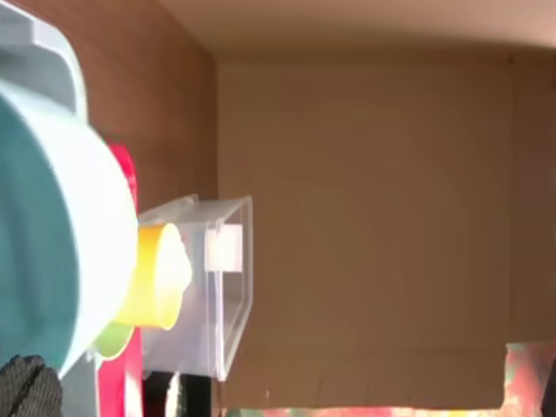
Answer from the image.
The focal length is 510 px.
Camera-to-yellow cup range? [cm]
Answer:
35.3 centimeters.
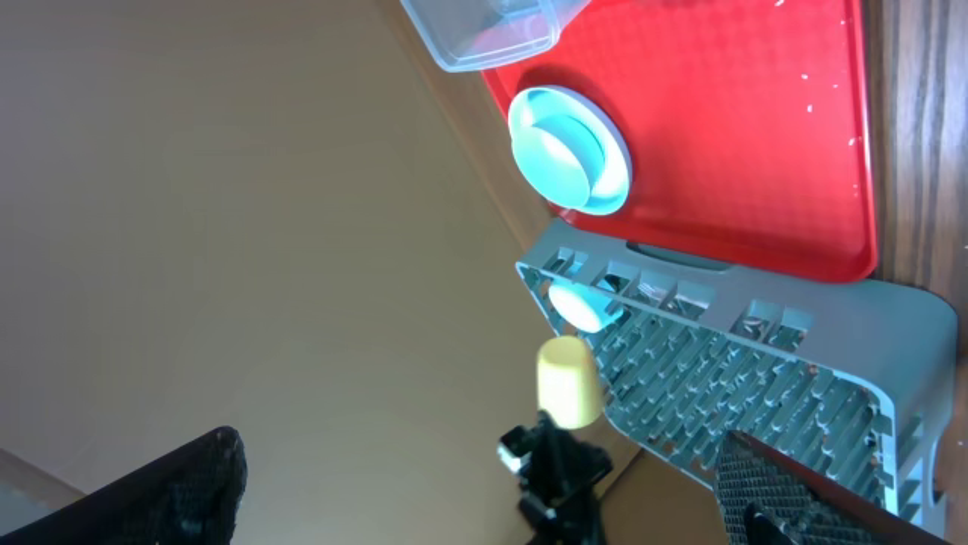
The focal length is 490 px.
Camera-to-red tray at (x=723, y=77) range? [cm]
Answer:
40.0 centimeters.
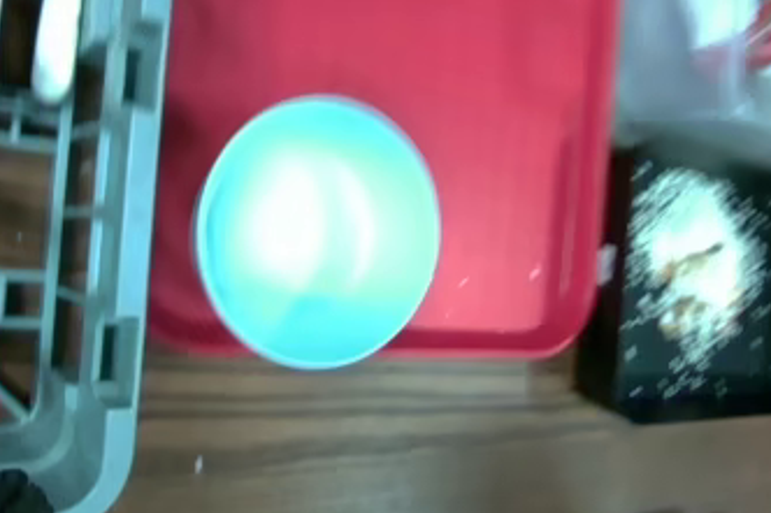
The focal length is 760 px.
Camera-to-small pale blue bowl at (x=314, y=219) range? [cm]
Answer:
36.5 centimeters.
